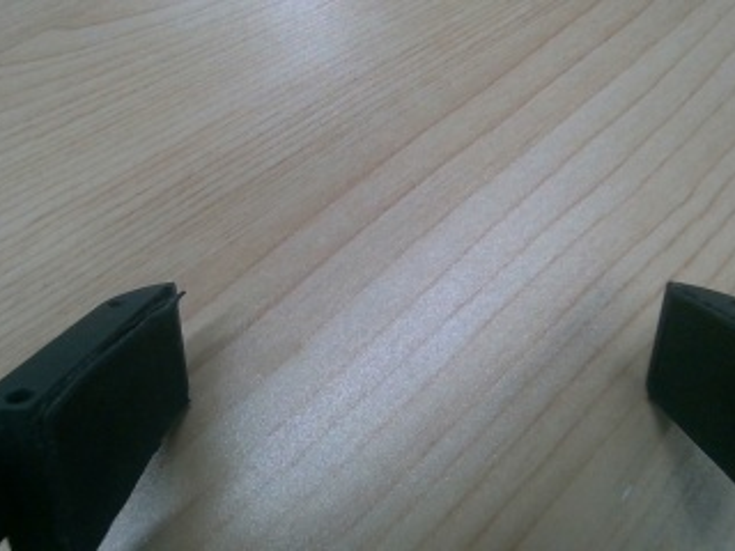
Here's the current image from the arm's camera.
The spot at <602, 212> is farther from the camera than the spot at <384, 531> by 28 mm.
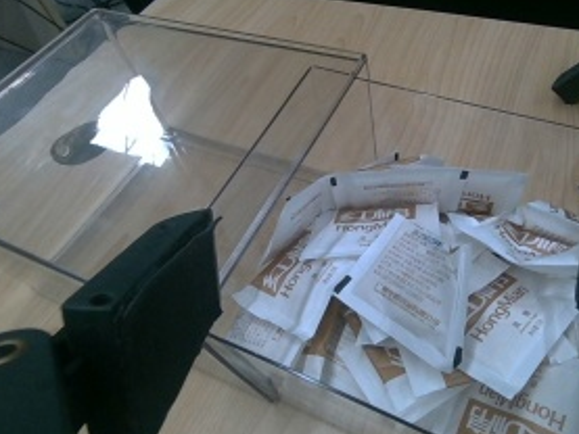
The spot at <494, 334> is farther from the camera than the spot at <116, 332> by 111 mm.
